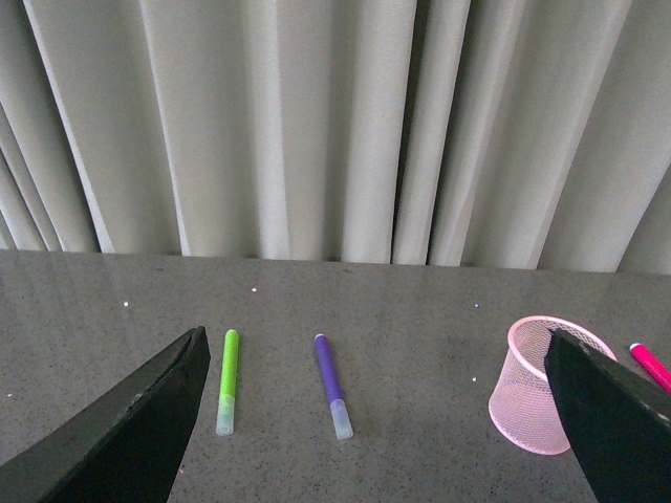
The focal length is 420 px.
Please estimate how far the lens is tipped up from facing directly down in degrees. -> 60
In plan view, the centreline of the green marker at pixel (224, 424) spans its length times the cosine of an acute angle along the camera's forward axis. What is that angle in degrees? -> 10
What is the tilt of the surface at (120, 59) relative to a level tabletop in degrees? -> 85
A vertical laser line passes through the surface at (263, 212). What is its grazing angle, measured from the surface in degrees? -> 3
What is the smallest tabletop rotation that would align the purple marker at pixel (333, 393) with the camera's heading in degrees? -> 14
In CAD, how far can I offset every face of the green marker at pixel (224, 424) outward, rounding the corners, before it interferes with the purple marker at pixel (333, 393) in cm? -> 8.8
